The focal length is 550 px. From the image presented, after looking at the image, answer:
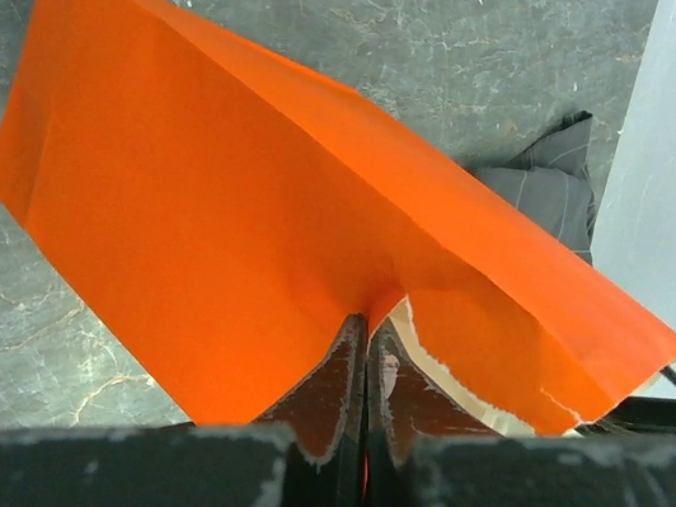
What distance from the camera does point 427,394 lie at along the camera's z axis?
9.0 cm

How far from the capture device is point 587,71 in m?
0.631

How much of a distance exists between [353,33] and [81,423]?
0.341 metres

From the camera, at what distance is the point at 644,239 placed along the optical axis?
2.431 feet

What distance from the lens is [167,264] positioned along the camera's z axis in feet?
0.619

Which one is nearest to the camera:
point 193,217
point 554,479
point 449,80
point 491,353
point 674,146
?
point 554,479

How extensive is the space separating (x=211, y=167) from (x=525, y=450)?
15.7 cm

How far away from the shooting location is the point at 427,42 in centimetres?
46.5

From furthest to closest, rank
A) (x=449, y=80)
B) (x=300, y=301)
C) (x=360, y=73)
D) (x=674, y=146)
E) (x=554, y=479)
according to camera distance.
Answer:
(x=674, y=146)
(x=449, y=80)
(x=360, y=73)
(x=300, y=301)
(x=554, y=479)

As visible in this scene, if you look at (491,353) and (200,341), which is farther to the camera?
(200,341)

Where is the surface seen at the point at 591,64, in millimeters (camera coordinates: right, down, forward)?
(301, -225, 631)

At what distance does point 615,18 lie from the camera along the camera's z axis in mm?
631

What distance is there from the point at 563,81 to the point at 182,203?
551 mm

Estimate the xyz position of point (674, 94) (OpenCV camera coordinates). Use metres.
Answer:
(0.450, -0.213, 0.703)

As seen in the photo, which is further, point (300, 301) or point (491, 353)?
point (300, 301)

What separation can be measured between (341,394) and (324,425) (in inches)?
0.51

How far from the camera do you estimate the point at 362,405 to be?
92 millimetres

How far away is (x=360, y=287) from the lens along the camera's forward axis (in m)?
0.149

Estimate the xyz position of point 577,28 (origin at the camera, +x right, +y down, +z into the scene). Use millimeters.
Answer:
(266, -250, 592)

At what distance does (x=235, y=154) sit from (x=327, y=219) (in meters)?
0.038

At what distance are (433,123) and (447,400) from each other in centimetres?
44.2

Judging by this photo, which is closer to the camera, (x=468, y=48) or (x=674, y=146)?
(x=468, y=48)

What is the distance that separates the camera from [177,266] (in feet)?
0.612
